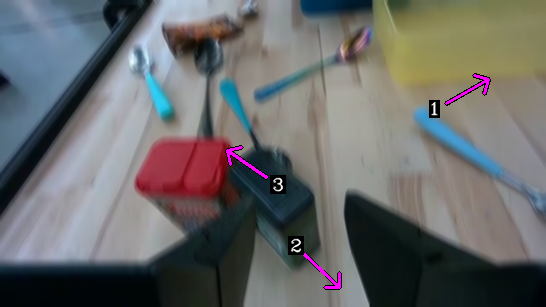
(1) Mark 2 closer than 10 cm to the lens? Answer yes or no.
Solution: no
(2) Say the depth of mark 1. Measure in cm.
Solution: 30.0
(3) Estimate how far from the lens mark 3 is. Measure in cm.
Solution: 19.5
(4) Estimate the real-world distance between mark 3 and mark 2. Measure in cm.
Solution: 12.9
